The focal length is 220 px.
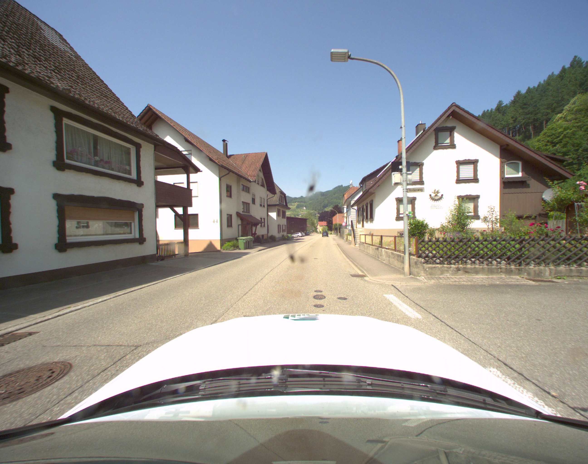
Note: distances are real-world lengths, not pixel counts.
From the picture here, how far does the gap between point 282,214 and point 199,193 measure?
82.3 ft

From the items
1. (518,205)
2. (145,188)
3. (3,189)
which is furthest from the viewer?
(518,205)

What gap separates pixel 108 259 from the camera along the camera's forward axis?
332 inches

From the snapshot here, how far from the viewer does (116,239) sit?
8.69 m

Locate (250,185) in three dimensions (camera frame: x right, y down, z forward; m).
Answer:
(-5.61, -5.19, 25.70)

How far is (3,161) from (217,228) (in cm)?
1375

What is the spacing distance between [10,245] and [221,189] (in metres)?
14.6

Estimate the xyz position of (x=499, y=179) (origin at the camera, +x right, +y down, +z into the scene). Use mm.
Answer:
(13848, -3486, 15119)

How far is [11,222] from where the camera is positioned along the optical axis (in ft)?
19.2

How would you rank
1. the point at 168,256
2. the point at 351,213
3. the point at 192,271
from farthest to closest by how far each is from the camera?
1. the point at 351,213
2. the point at 168,256
3. the point at 192,271

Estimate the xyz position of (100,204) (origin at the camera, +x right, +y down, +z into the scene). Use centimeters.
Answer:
(-735, -97, 818)

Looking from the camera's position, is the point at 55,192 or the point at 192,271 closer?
the point at 55,192

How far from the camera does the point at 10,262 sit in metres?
5.88

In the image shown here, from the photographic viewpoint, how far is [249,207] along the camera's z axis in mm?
25604

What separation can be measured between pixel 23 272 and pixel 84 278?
1.33 m

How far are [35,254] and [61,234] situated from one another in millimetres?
856

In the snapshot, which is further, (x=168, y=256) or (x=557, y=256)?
(x=168, y=256)

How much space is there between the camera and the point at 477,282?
226 inches

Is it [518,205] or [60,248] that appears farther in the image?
[518,205]

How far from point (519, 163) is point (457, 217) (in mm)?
6519

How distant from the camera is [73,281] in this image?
269 inches

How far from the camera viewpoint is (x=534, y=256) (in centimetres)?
588

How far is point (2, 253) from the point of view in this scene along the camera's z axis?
5.74 meters
